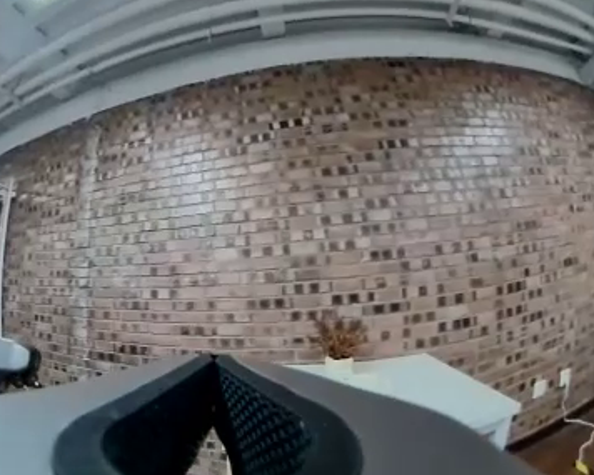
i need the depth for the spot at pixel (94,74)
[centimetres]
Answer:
130.4 centimetres
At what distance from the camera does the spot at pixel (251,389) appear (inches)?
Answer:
3.1 inches
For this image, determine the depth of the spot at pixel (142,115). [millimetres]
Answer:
1286 millimetres
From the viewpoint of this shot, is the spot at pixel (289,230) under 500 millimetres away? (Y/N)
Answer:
N
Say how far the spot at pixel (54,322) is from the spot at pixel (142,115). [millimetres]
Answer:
1462 millimetres
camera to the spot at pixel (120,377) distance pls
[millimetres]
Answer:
68 millimetres
